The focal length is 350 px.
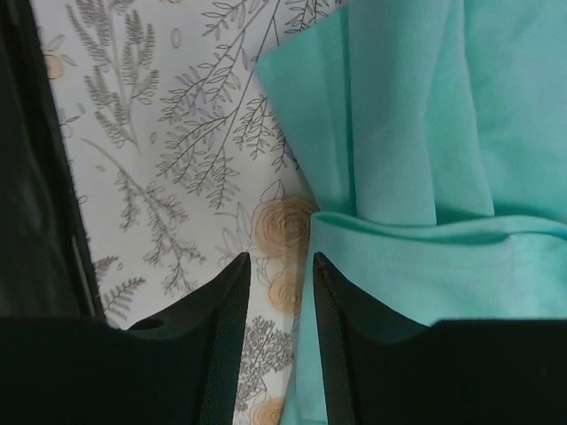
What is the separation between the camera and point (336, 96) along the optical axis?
154 mm

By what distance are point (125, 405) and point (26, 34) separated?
0.181 meters

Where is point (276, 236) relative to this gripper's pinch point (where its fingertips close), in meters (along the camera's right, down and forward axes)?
(-0.002, -0.008, 0.041)

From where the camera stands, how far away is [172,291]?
206 mm

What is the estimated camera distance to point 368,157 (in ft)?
0.510

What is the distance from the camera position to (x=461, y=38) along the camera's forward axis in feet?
0.449

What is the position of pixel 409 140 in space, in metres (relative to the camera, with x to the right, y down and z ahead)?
(0.053, -0.032, 0.145)

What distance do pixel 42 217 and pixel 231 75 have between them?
13.1 cm

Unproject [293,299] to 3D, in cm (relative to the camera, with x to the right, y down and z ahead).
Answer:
(0.6, 4.9, 20.5)

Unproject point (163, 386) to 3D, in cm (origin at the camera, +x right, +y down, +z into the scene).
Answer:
(-1.9, 2.7, 5.5)

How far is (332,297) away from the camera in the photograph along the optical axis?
0.096 meters

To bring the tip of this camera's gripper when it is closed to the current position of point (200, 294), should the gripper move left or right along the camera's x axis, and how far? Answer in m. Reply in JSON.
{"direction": "left", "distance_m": 0.022}

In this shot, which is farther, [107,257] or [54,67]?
[107,257]

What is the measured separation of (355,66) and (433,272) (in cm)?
10.6

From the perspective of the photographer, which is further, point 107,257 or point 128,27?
point 107,257

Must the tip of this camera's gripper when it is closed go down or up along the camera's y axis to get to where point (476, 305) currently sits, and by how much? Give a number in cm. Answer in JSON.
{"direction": "down", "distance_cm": 2.8}

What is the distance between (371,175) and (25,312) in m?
0.224

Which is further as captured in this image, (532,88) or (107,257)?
(107,257)

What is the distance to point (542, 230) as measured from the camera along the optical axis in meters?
0.173

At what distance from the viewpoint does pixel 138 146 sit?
0.568ft

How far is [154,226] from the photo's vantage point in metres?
0.190

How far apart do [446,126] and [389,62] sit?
0.126 feet

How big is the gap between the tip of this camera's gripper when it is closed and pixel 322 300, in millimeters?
40

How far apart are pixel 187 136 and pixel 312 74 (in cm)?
6.7

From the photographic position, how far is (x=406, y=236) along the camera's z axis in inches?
6.56
